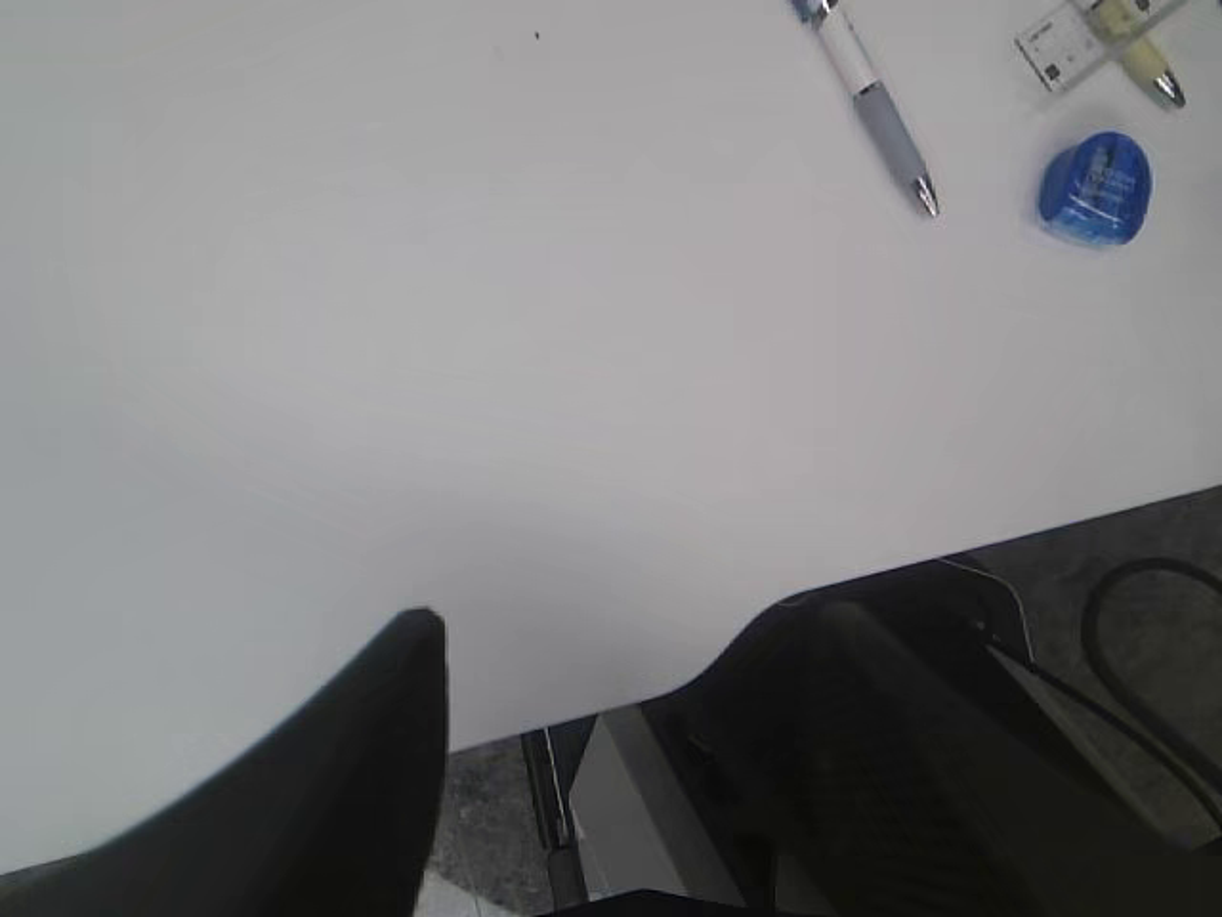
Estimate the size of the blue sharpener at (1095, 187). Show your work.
Actual size ≈ 4.2 cm
Opposite edges: (1082, 241), (1110, 132)
Size in the image = sqrt((1110 - 1082)^2 + (241 - 132)^2) = 113 px
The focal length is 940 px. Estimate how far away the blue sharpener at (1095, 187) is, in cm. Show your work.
Depth = focal length * actual size / size in the image = 940 * 4.2 / 113 = 34.9 cm
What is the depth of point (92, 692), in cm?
32.4
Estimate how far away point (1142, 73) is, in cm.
38.0
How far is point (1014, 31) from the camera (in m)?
0.38
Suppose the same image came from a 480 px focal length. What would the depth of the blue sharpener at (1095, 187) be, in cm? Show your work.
Depth = focal length * actual size / size in the image = 480 * 4.2 / 113 = 17.8 cm
